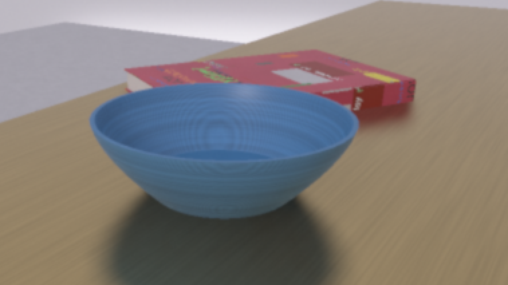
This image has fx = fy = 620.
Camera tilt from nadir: 71°
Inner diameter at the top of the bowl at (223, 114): 12.0 cm
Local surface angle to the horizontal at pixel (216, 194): 52°
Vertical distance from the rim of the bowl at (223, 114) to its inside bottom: 3.1 cm
